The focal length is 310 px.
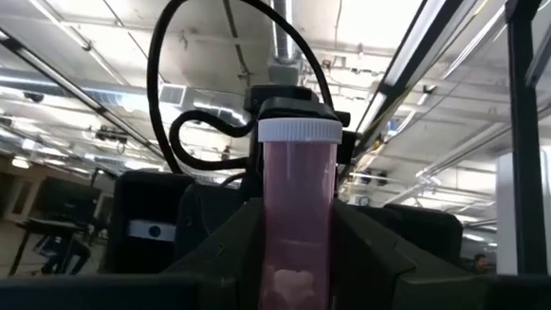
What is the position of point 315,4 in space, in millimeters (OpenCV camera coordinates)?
(261, -994, 2034)

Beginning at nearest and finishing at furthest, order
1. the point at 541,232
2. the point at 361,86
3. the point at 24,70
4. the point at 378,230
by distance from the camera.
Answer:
1. the point at 378,230
2. the point at 541,232
3. the point at 361,86
4. the point at 24,70

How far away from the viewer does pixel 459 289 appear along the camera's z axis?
0.136ft

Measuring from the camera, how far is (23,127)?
450.5 centimetres

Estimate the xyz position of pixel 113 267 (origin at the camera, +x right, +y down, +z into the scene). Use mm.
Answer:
(-90, 63, 166)

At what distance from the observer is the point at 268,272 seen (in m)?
0.092

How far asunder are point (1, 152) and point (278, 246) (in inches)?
237.85

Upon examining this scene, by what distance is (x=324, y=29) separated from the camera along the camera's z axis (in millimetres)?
2213

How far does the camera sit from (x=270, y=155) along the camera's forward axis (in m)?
0.093

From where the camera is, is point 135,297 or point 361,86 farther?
point 361,86

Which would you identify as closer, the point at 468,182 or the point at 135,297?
the point at 135,297

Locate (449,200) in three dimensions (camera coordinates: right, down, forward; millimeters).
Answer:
(2368, 624, 4223)

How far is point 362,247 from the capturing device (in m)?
0.072

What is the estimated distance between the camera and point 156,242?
0.173 metres

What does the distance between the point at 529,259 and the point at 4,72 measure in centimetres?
468.0

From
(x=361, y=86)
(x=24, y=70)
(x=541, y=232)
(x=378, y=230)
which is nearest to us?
(x=378, y=230)

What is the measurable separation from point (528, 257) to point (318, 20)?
1.989 meters

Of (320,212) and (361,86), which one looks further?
(361,86)

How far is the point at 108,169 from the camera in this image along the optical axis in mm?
4775

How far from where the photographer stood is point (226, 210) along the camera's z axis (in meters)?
0.162

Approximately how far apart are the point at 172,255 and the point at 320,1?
7.078 feet

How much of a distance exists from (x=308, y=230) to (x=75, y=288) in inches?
2.58

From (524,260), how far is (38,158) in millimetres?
5773
